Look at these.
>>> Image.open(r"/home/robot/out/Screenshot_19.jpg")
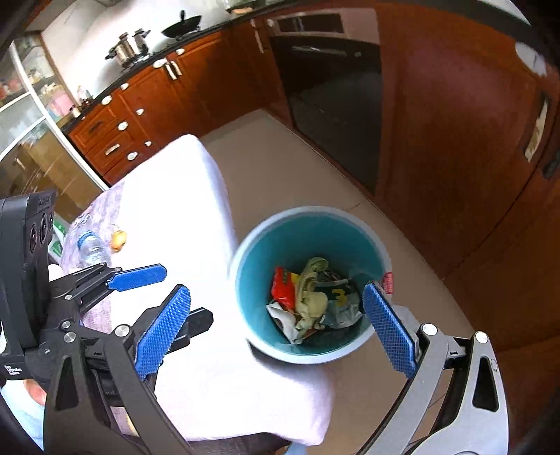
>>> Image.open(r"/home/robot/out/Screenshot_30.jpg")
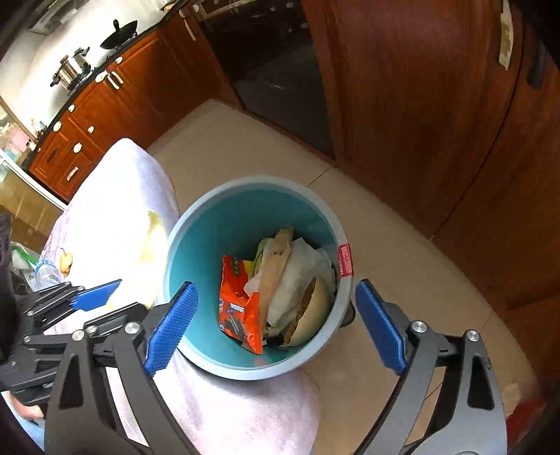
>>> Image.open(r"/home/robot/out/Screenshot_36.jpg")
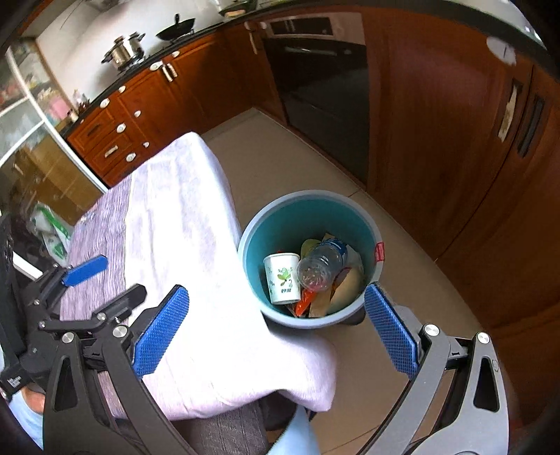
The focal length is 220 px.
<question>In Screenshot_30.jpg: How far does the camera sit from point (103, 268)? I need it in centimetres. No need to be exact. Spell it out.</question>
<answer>Twenty-one centimetres</answer>
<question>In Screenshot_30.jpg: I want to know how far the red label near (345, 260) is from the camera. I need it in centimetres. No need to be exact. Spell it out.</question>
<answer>Nineteen centimetres</answer>
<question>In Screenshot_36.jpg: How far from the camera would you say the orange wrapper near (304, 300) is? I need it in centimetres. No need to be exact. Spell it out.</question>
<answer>Thirty-eight centimetres</answer>
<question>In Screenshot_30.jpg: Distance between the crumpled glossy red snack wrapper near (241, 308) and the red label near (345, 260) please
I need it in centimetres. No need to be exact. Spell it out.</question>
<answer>Fifteen centimetres</answer>
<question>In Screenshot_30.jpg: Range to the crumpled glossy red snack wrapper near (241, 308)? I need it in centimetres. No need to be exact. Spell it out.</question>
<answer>Twenty-six centimetres</answer>
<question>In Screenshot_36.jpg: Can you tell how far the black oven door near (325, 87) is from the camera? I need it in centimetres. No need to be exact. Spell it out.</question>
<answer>Fifty-nine centimetres</answer>
